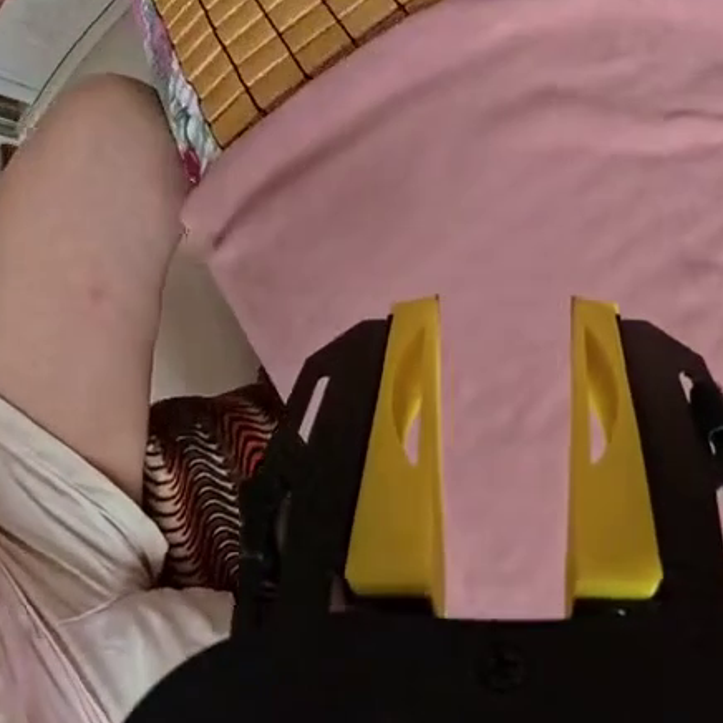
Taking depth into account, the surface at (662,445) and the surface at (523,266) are 18.2 centimeters apart.
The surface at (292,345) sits 29.9 centimeters from the camera.
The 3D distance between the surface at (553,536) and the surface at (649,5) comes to 32.8 centimeters.
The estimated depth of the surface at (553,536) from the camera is 24.7 centimeters.
